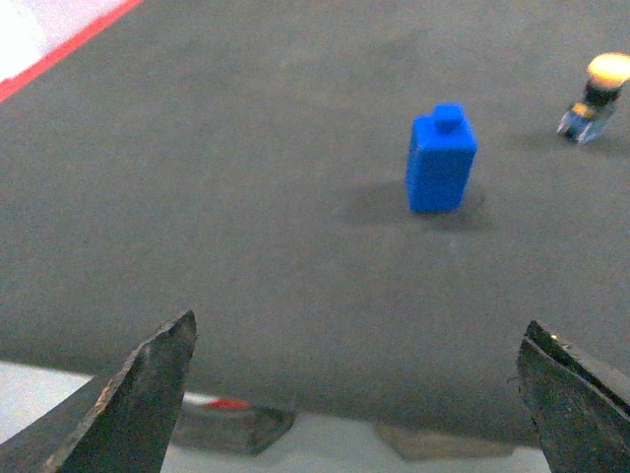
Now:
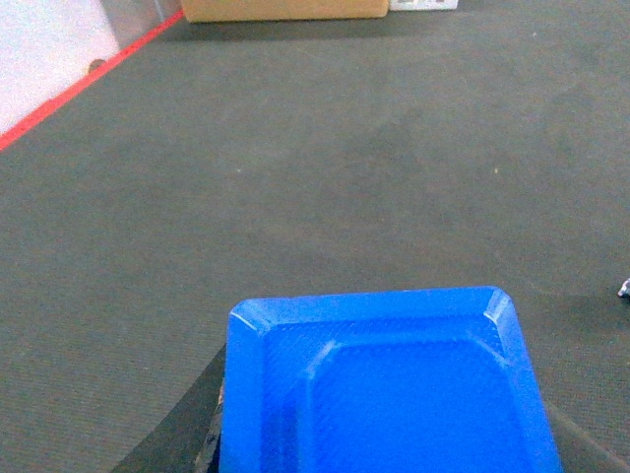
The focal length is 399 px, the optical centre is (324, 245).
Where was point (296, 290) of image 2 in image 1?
[337, 128]
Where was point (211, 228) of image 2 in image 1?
[267, 96]
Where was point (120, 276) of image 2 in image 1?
[204, 122]
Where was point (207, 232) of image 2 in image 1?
[265, 98]
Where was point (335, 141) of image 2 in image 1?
[356, 47]
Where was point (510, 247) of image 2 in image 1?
[488, 108]
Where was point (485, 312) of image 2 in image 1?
moved
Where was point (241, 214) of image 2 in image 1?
[289, 89]
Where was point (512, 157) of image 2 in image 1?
[494, 59]
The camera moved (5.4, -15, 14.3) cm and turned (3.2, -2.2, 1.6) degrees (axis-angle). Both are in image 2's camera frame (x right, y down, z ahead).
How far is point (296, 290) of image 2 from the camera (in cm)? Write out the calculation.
Match in image 1: (337, 128)
Lens distortion: small
With the camera's turn undone = (337, 128) rotated by (-3.2, 2.2, -1.6) degrees = (349, 151)
Shift in y = 151 - 290 = -139 px
Pixels from centre = 151 - 245 = -94 px
Depth = (focal length * move down - pixels from centre * move ahead) / shift = (399 * (-15) - (-94) * 14.3) / (-139) = (-5985 - (-1344.2)) / (-139) = -4640.8 / (-139) = 33.4 cm
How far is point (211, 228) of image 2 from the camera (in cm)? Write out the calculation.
Match in image 1: (267, 96)
Lens distortion: small
With the camera's turn undone = (267, 96) rotated by (-3.2, 2.2, -1.6) degrees = (280, 123)
Shift in y = 123 - 228 = -105 px
Pixels from centre = 123 - 245 = -122 px
Depth = (focal length * move down - pixels from centre * move ahead) / shift = (399 * (-15) - (-122) * 14.3) / (-105) = (-5985 - (-1744.6)) / (-105) = -4240.4 / (-105) = 40.4 cm
